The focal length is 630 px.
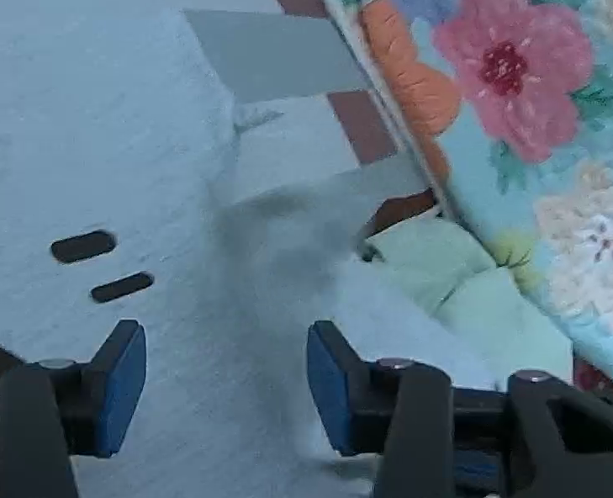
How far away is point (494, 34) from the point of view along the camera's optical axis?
0.51m

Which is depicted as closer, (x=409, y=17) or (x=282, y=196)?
(x=282, y=196)

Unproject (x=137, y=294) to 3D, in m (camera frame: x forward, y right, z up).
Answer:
(0.231, -0.063, -0.017)

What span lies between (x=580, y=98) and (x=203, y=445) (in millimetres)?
439

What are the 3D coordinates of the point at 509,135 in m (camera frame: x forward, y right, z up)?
(0.514, 0.176, 0.093)

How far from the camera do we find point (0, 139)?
0.687 ft

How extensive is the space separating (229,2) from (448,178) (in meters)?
0.21

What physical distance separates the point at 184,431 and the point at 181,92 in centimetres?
17.1

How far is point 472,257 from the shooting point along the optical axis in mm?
394

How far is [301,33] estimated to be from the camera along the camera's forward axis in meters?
0.43

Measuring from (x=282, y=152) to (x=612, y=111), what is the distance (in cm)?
32.0

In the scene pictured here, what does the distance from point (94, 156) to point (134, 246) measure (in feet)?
0.14

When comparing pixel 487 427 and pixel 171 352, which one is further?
pixel 171 352

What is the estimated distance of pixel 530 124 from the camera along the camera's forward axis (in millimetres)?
510

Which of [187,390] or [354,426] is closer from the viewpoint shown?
[354,426]

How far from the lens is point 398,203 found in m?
0.45

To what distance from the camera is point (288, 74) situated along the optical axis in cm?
39.2

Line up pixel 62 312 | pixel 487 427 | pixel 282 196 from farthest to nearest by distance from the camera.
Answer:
pixel 282 196
pixel 62 312
pixel 487 427

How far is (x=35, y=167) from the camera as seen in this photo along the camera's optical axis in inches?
8.63

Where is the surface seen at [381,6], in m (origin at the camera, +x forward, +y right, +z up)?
(0.469, 0.063, 0.189)

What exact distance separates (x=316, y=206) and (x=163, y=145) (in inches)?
4.39

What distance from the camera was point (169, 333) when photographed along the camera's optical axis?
231 mm

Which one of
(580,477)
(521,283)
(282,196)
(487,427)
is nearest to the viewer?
(580,477)
